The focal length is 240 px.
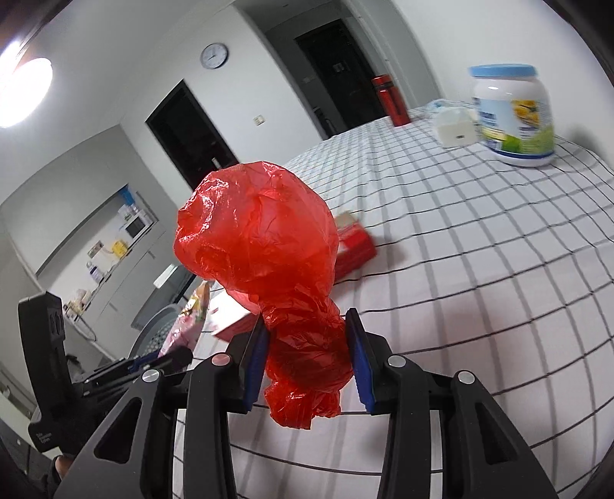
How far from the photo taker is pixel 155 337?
0.540 m

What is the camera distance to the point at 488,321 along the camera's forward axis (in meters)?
0.137

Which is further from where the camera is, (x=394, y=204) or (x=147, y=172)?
(x=147, y=172)

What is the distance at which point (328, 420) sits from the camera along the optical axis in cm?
14.9

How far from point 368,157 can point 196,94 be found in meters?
2.350

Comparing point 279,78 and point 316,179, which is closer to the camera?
point 316,179

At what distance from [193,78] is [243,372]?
274.4 centimetres

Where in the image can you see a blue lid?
(503, 71)

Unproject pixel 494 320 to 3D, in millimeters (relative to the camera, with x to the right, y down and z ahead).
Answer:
(142, 44, 134)

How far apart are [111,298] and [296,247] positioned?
2.716 meters

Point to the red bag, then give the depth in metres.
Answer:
[257,238], 0.092 metres

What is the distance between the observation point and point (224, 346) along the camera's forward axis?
0.274 m

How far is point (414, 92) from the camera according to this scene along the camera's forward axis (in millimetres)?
1411

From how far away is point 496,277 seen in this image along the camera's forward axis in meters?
0.156

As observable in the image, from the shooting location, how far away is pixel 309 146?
210.3 centimetres

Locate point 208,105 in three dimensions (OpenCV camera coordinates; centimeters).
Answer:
(-102.1, -161.5, 187.4)

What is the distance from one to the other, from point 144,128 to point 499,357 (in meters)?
3.409

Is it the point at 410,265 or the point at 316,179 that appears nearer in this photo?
the point at 410,265

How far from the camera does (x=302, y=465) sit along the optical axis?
12.6 cm
